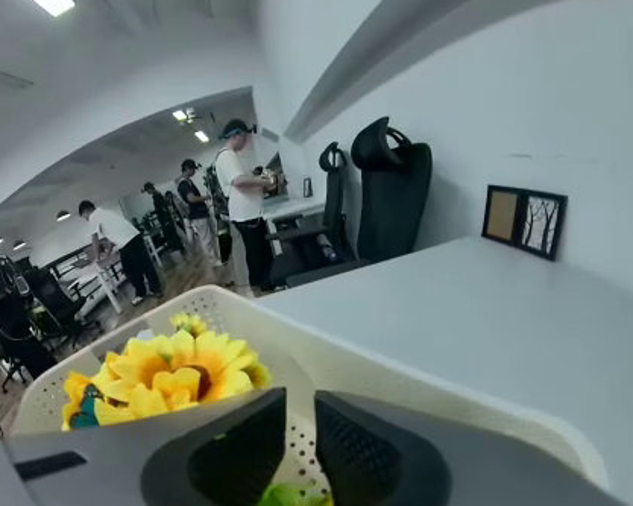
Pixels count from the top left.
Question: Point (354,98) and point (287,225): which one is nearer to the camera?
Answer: point (354,98)

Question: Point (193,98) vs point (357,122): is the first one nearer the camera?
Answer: nope

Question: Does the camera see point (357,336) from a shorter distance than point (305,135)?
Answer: yep

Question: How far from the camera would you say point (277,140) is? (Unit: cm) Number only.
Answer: 255

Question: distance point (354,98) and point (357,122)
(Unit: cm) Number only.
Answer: 13

